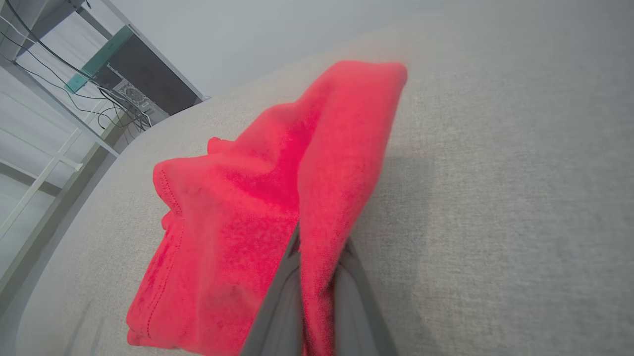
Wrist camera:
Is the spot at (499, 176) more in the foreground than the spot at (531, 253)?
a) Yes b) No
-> b
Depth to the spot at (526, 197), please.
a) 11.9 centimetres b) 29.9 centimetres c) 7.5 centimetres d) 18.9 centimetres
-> a
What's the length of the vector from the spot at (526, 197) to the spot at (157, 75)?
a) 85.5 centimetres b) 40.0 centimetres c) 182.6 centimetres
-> c
